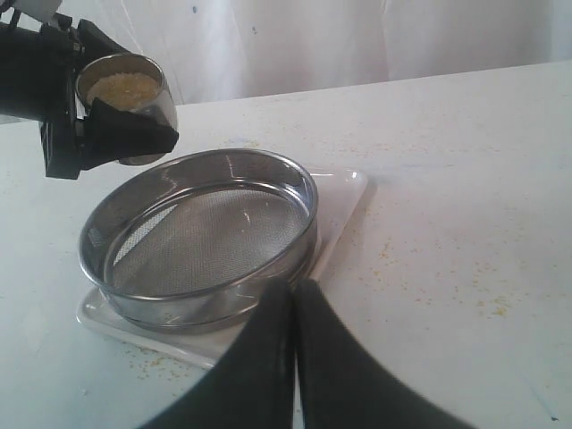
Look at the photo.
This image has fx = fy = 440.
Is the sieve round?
Yes, the sieve is round.
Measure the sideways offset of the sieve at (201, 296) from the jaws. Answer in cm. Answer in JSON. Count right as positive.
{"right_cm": -5.6}
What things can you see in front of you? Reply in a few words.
Metal cup, round sieve, pale tray, black gripper, white table
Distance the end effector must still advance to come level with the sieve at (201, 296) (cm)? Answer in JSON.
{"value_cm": 15.7}
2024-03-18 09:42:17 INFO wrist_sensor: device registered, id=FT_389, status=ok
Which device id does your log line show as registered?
The registered device id is FT_389.
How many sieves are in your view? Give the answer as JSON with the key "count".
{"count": 1}
